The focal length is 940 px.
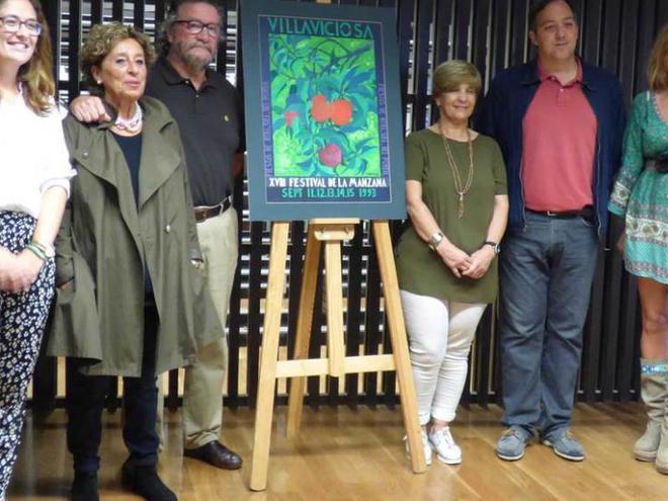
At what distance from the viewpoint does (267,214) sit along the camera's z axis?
3.17 meters

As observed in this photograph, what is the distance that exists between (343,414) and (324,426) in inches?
8.2

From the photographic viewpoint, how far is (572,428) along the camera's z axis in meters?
3.96

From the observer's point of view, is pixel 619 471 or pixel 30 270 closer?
pixel 30 270

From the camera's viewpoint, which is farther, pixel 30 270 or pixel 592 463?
pixel 592 463

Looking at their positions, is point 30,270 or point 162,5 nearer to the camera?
point 30,270

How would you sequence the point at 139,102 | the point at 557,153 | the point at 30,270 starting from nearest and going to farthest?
the point at 30,270 → the point at 139,102 → the point at 557,153

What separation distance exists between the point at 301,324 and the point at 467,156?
0.89 metres

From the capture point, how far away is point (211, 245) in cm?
326

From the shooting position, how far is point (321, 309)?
4290 mm

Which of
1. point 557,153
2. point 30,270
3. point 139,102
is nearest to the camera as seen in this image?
point 30,270

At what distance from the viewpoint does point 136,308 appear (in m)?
2.76

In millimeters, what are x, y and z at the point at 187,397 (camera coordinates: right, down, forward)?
(-525, 527, 3388)

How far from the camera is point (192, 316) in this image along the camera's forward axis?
2.88 meters

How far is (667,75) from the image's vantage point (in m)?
3.41

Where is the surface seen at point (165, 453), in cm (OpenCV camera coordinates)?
(-62, 75, 350)

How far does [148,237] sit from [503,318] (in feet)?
5.00

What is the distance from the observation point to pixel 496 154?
138 inches

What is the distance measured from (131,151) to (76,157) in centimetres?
17

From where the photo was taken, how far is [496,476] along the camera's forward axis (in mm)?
3340

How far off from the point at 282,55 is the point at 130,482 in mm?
1523

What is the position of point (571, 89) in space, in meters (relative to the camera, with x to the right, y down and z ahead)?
(0.88, -0.60, 3.50)

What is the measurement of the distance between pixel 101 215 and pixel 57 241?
0.15m
